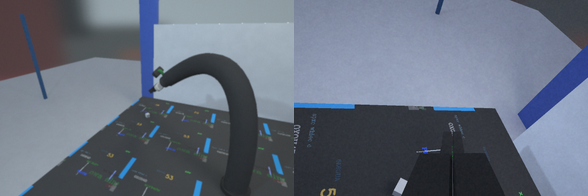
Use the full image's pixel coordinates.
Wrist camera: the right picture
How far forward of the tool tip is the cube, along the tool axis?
7.7 cm
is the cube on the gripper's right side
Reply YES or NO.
NO
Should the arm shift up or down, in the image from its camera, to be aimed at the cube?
Down
